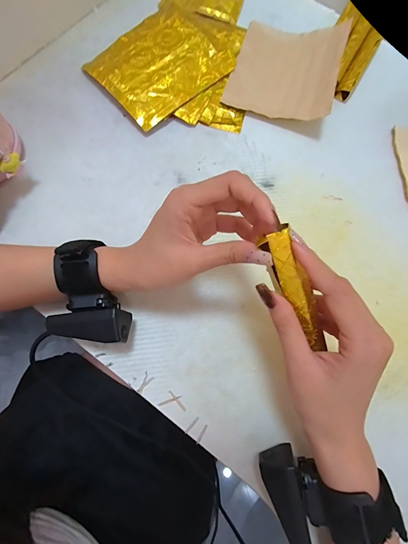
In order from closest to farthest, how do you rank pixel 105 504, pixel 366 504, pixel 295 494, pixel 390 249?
pixel 366 504
pixel 295 494
pixel 390 249
pixel 105 504

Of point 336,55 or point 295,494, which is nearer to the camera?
point 295,494

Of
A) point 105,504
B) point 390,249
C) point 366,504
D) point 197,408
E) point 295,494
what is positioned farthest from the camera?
point 105,504

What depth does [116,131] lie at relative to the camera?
14.33 inches

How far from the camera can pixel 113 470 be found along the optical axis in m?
0.394

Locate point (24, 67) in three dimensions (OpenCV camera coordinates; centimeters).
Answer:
(-22.7, -26.0, 37.6)

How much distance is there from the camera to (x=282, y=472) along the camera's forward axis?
235mm

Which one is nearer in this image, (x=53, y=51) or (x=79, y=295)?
(x=79, y=295)

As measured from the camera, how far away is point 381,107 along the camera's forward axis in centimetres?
38.7

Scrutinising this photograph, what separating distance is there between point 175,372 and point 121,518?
24.3 centimetres

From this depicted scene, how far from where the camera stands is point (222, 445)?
0.277 meters

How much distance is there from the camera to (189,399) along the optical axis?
0.287 meters

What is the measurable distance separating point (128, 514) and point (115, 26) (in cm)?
65.5

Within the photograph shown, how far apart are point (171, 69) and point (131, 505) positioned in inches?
21.90

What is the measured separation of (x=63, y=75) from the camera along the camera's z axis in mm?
382

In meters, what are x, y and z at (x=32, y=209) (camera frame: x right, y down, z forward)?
(-0.191, -0.070, 0.330)

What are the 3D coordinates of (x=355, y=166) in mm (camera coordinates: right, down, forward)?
(186, -129, 364)

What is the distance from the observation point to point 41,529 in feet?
1.078

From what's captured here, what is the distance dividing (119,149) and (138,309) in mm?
195

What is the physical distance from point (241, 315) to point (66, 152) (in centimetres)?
28.0

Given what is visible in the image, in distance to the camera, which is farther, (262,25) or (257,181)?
(262,25)

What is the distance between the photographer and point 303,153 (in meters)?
0.368

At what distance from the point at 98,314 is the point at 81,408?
0.598 feet
